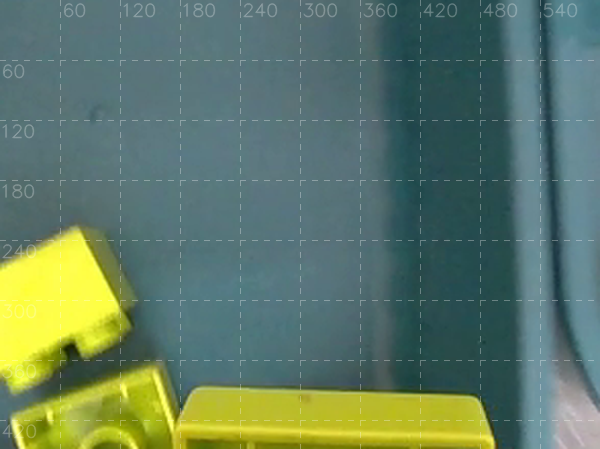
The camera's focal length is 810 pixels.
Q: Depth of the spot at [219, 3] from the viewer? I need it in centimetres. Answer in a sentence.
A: From the lens, the spot at [219, 3] is about 19.6 centimetres away.
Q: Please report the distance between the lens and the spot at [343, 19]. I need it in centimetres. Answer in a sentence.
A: The photo places the spot at [343, 19] at a depth of 19.8 centimetres.
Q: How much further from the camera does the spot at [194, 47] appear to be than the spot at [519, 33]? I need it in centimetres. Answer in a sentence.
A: Behind the spot at [519, 33], at a greater camera distance, sits the spot at [194, 47], by 5.6 centimetres.
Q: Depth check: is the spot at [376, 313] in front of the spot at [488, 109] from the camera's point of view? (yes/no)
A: no
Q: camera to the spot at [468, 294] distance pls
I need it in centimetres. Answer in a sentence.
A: The distance from the camera to the spot at [468, 294] is 17.5 centimetres.
